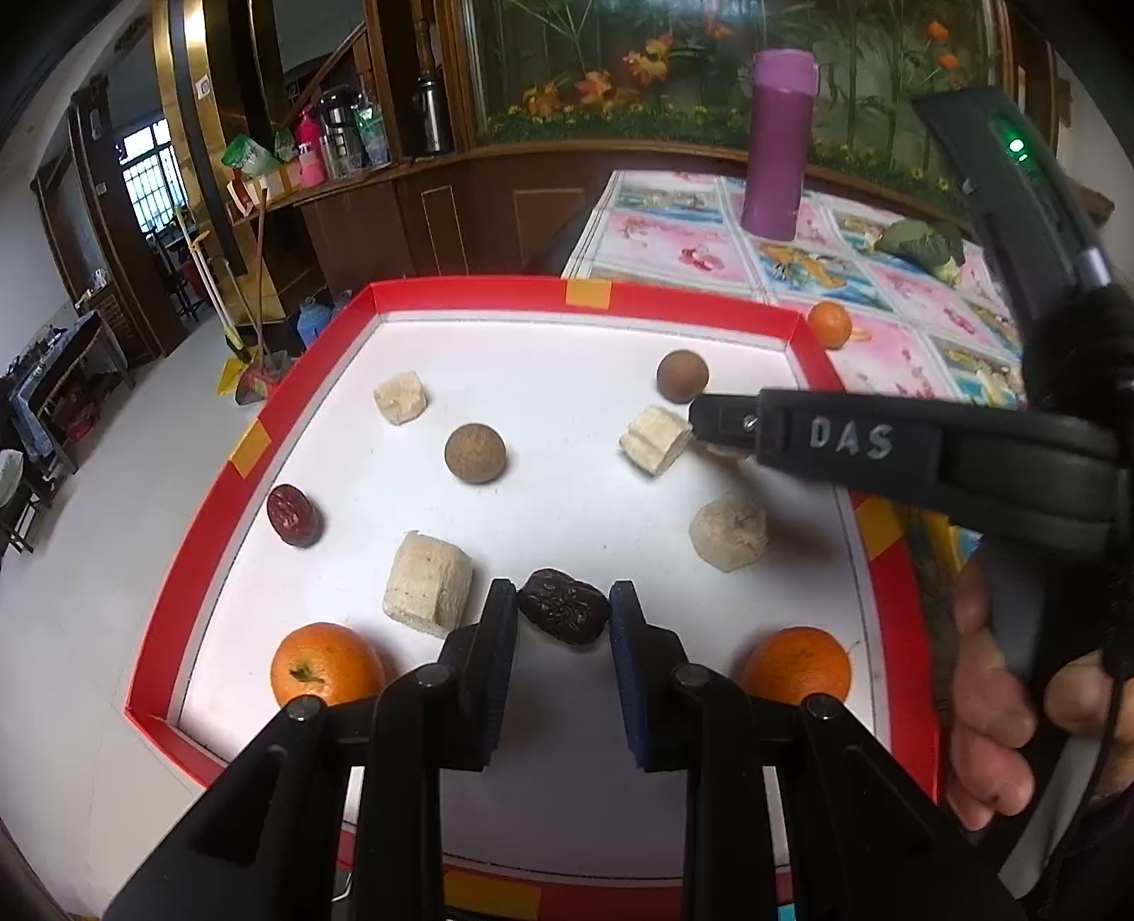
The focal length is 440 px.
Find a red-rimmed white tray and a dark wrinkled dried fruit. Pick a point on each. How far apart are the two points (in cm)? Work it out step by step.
Red-rimmed white tray: at (553, 363), depth ≈ 21.4 cm
Dark wrinkled dried fruit: at (568, 608), depth ≈ 11.8 cm
Difference across the image ≈ 9.5 cm
Depth difference = 21.4 - 11.8 = 9.6 cm
Straight-line distance = √(difference across the image² + depth difference²) = √(9.5² + 9.6²) = 13.5 cm
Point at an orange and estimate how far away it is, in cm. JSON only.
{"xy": [793, 663], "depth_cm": 9.6}
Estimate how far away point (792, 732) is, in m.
0.06
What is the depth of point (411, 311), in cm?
24.2
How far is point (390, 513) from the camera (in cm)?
15.7
